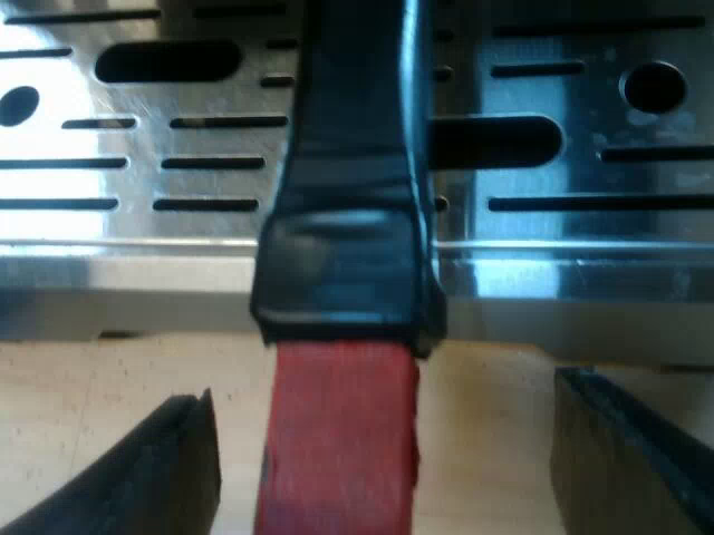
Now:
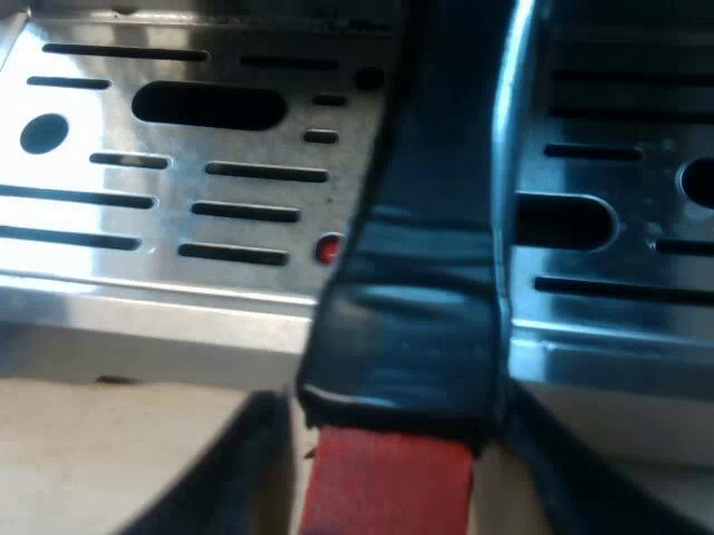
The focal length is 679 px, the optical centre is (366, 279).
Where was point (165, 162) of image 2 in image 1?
[132, 121]
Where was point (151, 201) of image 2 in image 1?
[123, 161]
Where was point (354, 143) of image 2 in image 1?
hidden
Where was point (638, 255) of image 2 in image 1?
[585, 167]
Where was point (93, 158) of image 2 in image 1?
[64, 125]
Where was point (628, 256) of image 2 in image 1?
[575, 169]
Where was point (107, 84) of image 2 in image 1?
[70, 51]
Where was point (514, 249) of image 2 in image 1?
[468, 172]
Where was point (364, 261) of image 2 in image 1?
moved
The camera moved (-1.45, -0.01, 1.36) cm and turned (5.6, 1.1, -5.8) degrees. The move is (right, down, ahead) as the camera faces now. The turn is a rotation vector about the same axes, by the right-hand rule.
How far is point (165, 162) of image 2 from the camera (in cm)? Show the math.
Same point in image 1: (132, 121)
Lens distortion: small
Without the rotation = (132, 121) rotated by (-5.6, -1.1, 5.8) degrees = (136, 166)
Disparity in x = 136 - 165 = -29 px
Pixels from centre = 136 - 366 = -230 px
Depth = (focal length * move right - pixels from centre * move ahead) / disparity = (679 * (-1.45) - (-230) * 1.36) / (-29) = (-984.55 - (-312.8)) / (-29) = -671.75 / (-29) = 23.2 cm
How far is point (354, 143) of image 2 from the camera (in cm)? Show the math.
Same point in image 1: hidden, so can't triangulate
Depth by eye ≈ 23.3 cm
